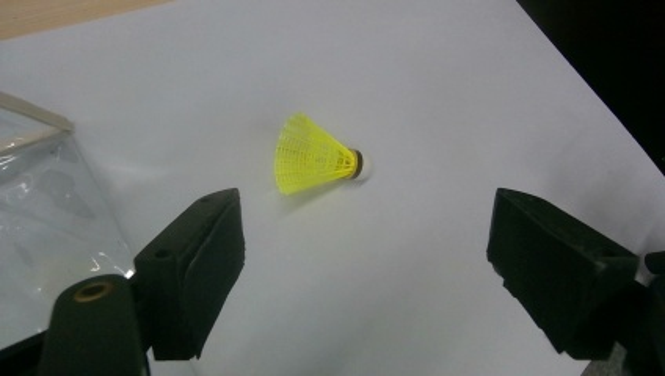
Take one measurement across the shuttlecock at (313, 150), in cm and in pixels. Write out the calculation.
Real size ≈ 5.7 cm
Opposite edges: (305, 114), (322, 184)
Size in pixels = sqrt((322 - 305)^2 + (184 - 114)^2) = 72 px
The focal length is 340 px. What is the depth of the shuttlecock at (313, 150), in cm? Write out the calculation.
Distance = focal length * real size / size in pixels = 340 * 5.7 / 72 = 26.9 cm
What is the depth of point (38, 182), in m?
0.235
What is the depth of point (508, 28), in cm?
45.4
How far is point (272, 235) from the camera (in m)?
0.271
